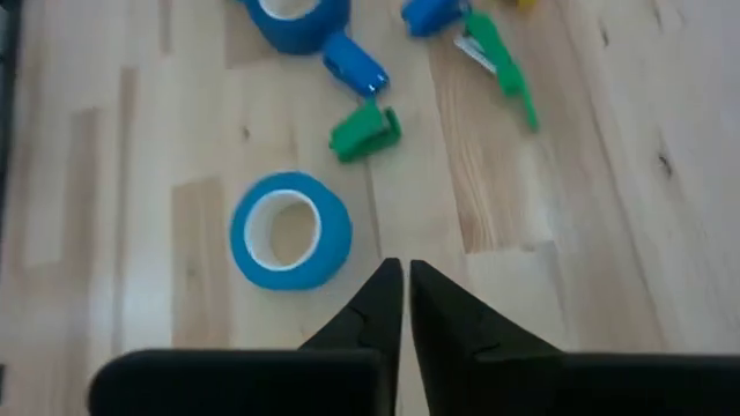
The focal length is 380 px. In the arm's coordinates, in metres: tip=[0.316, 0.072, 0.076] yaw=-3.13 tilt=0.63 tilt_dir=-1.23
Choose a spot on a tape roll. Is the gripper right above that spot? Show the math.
Tape roll: pixel (289, 188)
Spot straight below the gripper: (431, 283)
Error right in the image ≈ -0.071 m
Error up in the image ≈ 0.049 m
Image right, in the arm's axes = (cos(yaw), sin(yaw)) = (cos(-3.13), sin(-3.13)) = (-1.000, -0.012)
Image up, in the arm's axes = (-sin(yaw), cos(yaw)) = (0.012, -1.000)
Move = error right · image right + error up · image up = -0.071 · (-1.000, -0.012) + 0.049 · (0.012, -1.000) = (0.072, -0.048) m
New position = tip + move = (0.316, 0.072) + (0.072, -0.048) = (0.388, 0.024) m
Distance to move = √(0.072² + (-0.048)²) = 0.087 m
Lined up (within 0.02 m)? 0.087 ≥ 0.02, so no
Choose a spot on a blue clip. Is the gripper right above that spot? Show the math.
Blue clip: pixel (350, 64)
Spot straight below the gripper: (431, 283)
Error right in the image ≈ -0.040 m
Error up in the image ≈ 0.120 m
Image right, in the arm's axes = (cos(yaw), sin(yaw)) = (cos(-3.13), sin(-3.13)) = (-1.000, -0.012)
Image up, in the arm's axes = (-sin(yaw), cos(yaw)) = (0.012, -1.000)
Move = error right · image right + error up · image up = -0.040 · (-1.000, -0.012) + 0.120 · (0.012, -1.000) = (0.041, -0.120) m
New position = tip + move = (0.316, 0.072) + (0.041, -0.120) = (0.357, -0.048) m
Distance to move = √(0.041² + (-0.120)²) = 0.127 m
Lined up (within 0.02 m)? 0.127 ≥ 0.02, so no
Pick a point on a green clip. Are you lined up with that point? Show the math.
Green clip: pixel (368, 132)
Spot straight below the gripper: (431, 283)
Error right in the image ≈ -0.029 m
Error up in the image ≈ 0.078 m
Image right, in the arm's axes = (cos(yaw), sin(yaw)) = (cos(-3.13), sin(-3.13)) = (-1.000, -0.012)
Image up, in the arm's axes = (-sin(yaw), cos(yaw)) = (0.012, -1.000)
Move = error right · image right + error up · image up = -0.029 · (-1.000, -0.012) + 0.078 · (0.012, -1.000) = (0.030, -0.078) m
New position = tip + move = (0.316, 0.072) + (0.030, -0.078) = (0.346, -0.006) m
Distance to move = √(0.030² + (-0.078)²) = 0.084 m
Lined up (within 0.02 m)? 0.084 ≥ 0.02, so no
